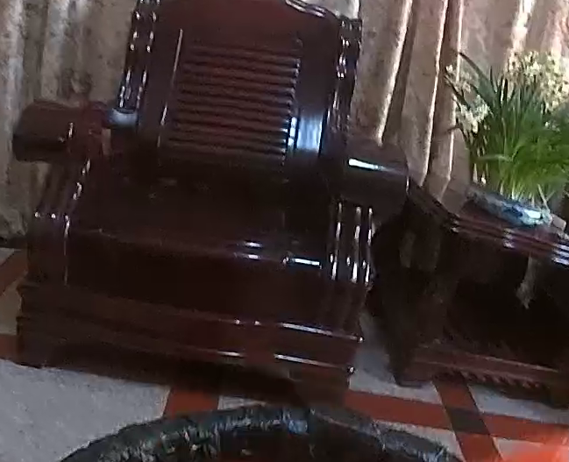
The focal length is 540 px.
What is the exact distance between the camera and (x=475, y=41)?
1.742 m

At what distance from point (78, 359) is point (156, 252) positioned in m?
0.384

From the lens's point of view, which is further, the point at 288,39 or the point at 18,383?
the point at 288,39

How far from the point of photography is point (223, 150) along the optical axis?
161.9 centimetres

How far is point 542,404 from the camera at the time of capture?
1.453 m

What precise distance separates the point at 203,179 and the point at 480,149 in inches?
31.56

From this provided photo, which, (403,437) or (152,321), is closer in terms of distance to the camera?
(403,437)

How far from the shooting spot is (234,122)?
1.621m

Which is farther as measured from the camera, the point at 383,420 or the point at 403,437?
the point at 383,420

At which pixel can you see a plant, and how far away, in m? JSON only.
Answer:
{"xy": [525, 146], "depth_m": 1.288}

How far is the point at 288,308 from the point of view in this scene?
44.72 inches

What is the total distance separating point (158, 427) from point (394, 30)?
1.700 meters

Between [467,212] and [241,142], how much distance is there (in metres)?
0.689

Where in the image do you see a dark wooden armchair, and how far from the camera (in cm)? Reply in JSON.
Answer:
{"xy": [209, 199], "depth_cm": 149.5}

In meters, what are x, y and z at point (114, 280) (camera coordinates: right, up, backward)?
(-0.362, -0.100, -1.111)

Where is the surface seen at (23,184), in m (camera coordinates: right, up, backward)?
(-0.939, 0.212, -1.818)

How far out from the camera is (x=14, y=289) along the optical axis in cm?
152.2

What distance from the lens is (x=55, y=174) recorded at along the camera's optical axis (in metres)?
1.151

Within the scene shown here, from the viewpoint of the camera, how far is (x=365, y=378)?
54.59 inches

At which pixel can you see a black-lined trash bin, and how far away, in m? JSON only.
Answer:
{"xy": [218, 427], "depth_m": 0.310}
